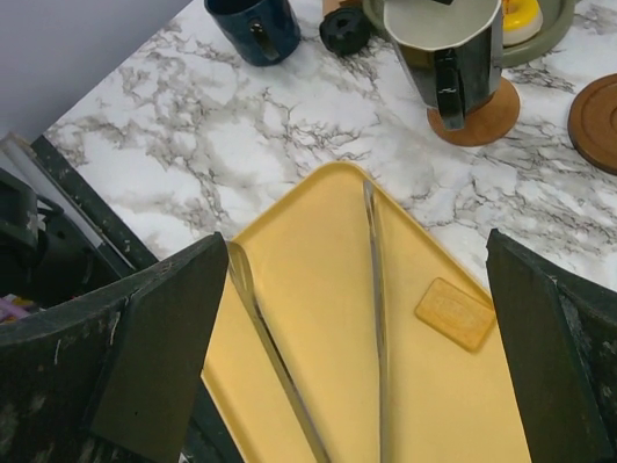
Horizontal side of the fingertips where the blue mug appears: left
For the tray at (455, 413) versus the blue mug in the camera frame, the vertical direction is down.
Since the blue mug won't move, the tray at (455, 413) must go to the left in the image to meet it.
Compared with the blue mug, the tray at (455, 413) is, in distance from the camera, closer.
